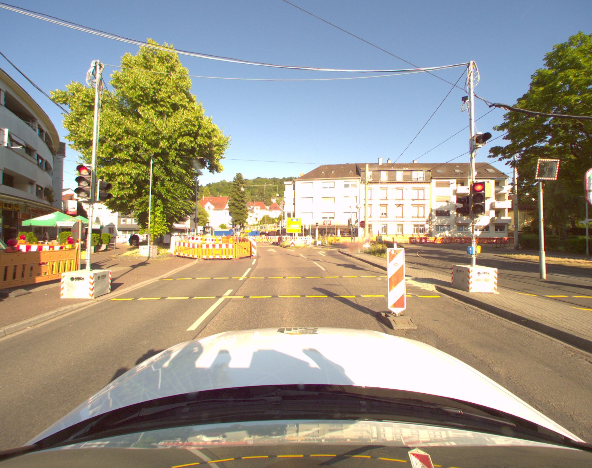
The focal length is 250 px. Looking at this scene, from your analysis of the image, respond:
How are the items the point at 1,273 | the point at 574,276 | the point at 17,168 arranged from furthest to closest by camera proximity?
the point at 17,168, the point at 574,276, the point at 1,273

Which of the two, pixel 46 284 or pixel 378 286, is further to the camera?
pixel 46 284

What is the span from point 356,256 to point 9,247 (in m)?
14.8

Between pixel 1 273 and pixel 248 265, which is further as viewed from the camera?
pixel 248 265

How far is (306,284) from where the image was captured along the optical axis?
768cm

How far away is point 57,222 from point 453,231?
54.2 meters

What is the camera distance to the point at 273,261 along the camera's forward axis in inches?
558

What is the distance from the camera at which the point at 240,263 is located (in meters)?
13.7

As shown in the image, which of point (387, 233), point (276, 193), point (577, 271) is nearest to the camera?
point (577, 271)

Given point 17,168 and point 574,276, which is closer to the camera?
point 574,276

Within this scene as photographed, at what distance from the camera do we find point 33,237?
50.2ft

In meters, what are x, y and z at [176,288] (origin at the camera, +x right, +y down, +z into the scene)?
(-3.48, 1.58, 7.25)

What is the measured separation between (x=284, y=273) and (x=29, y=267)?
24.7 ft

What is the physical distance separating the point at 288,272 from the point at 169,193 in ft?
37.5

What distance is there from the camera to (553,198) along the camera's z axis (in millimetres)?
23736

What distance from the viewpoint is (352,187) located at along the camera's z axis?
52.6 metres

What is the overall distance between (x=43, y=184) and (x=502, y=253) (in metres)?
41.6

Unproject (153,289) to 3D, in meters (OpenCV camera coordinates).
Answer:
(-4.09, 1.59, 7.16)

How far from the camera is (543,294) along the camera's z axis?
688 centimetres

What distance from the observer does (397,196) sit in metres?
47.3

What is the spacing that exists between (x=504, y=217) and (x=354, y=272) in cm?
5022

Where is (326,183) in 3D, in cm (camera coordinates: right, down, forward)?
(599, -984, 4909)

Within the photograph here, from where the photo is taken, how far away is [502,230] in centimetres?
4728
